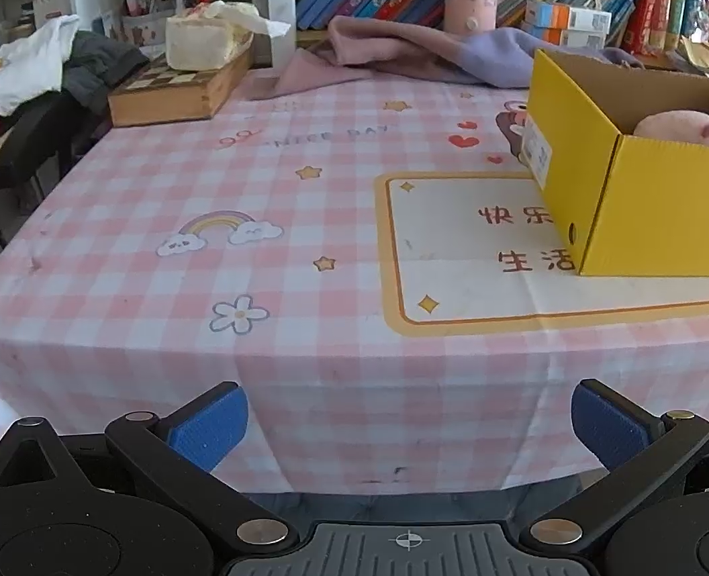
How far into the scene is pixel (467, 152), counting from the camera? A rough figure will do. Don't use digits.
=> Fifty-one centimetres
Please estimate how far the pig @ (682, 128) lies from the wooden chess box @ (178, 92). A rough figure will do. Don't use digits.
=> Fifty-eight centimetres
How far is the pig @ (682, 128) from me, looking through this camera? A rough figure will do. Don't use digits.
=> Forty centimetres
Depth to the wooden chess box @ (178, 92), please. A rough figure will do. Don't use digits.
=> Fifty-seven centimetres
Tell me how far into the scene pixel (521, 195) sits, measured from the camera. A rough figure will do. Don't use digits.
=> Forty-four centimetres
